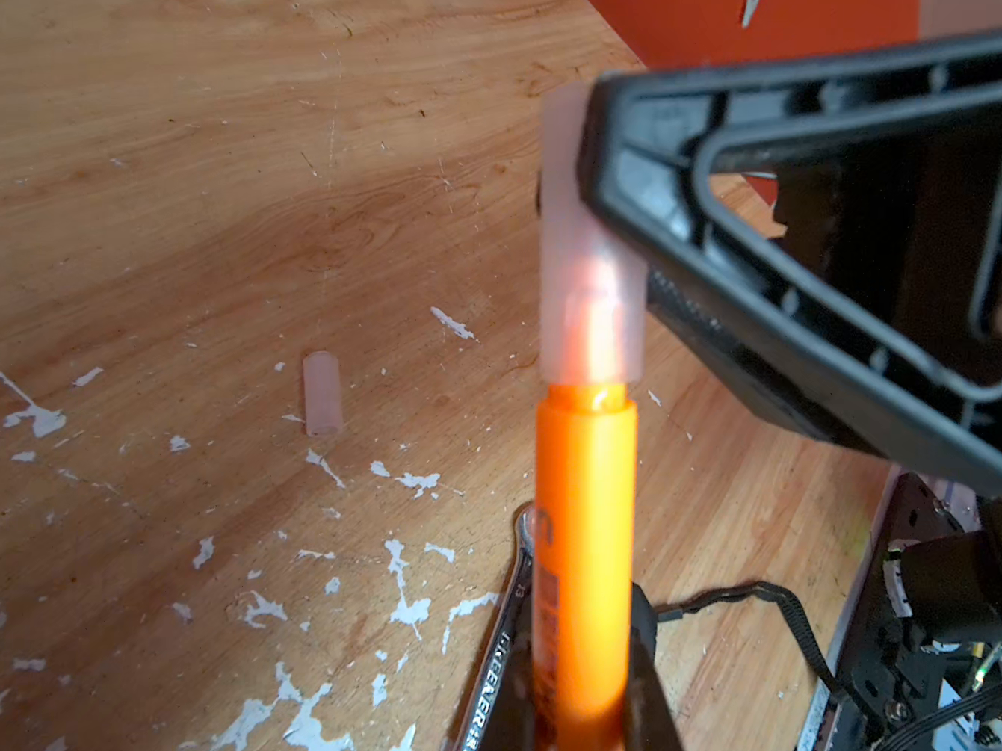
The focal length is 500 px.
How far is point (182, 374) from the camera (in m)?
0.222
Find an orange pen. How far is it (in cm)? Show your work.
Pixel: (573, 449)
Edge pixels: (536, 468), (635, 470)
Size in pixels = √((635 − 536)² + (470 − 468)²) = 99 px
True size ≈ 1.4 cm
Depth = focal length × true size ÷ size in pixels = 500 × 1.4 ÷ 99 = 7.1 cm
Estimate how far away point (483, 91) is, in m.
0.394
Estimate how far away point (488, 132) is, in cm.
37.7
